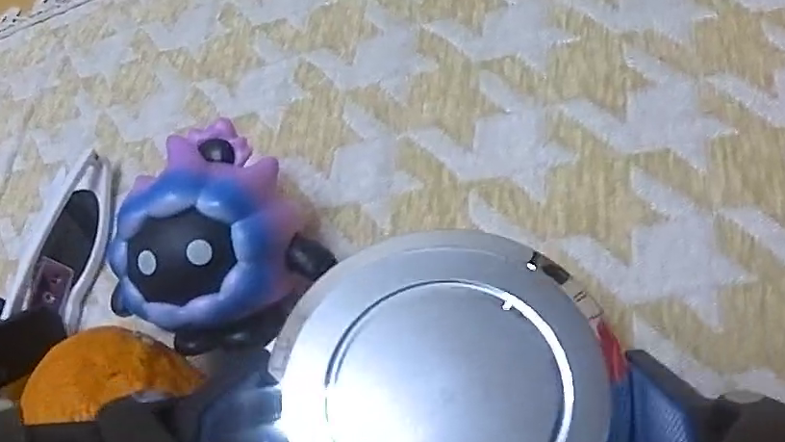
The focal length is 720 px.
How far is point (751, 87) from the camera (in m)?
0.189
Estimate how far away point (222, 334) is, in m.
0.172
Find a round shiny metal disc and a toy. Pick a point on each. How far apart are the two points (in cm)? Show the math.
Round shiny metal disc: pixel (442, 376), depth ~ 12.0 cm
Toy: pixel (212, 254), depth ~ 16.2 cm
Difference across the image ~ 5.7 cm
Depth difference = 16.2 - 12.0 = 4.2 cm
Distance = sqrt(difference across the image**2 + depth difference**2) = sqrt(5.7**2 + 4.2**2) = 7.1 cm
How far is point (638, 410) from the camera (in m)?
0.119
